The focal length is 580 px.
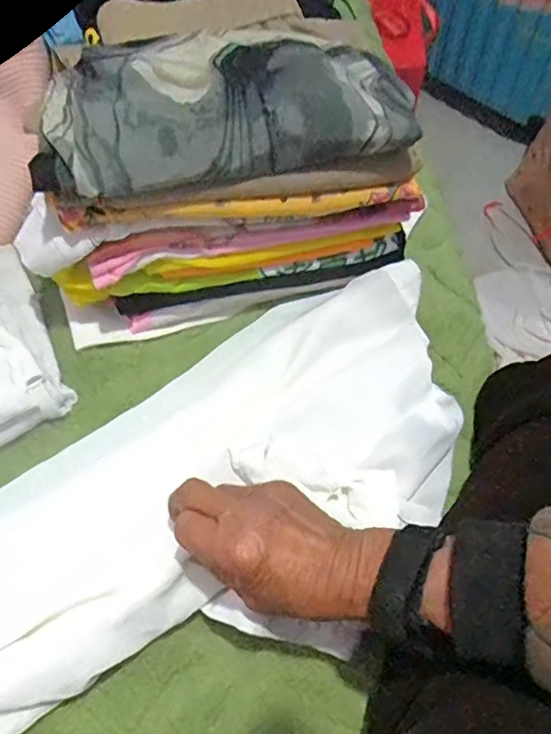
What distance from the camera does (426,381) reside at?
18.19 inches

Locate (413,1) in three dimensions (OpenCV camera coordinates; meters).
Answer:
(0.241, -0.639, 1.018)

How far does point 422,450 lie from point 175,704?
9.65 inches

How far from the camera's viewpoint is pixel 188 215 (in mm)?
427

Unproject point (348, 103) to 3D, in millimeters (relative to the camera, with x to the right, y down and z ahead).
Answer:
(50, -179, 397)

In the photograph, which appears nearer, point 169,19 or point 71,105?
point 71,105

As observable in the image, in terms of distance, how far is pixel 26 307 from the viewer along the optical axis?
0.511 metres

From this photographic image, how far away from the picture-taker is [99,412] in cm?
48.4

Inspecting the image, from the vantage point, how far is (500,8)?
3.445 ft

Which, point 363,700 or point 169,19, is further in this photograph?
point 169,19

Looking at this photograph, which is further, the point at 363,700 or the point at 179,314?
the point at 179,314

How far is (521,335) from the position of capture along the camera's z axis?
1.012 meters

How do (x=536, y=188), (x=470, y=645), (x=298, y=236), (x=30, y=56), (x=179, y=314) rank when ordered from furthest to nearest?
(x=536, y=188) → (x=30, y=56) → (x=179, y=314) → (x=298, y=236) → (x=470, y=645)

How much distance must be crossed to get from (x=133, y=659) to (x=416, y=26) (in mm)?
1057

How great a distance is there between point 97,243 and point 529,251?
93.0 centimetres

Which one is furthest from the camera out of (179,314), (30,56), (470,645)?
(30,56)

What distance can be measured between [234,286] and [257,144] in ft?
0.464

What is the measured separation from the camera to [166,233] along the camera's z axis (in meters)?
0.442

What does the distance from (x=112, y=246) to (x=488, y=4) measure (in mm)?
988

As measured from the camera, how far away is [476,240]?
1119 millimetres

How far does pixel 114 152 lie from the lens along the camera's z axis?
1.259ft

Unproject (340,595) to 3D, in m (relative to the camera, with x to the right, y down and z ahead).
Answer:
(0.036, 0.126, 0.321)

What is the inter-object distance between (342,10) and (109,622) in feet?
2.118
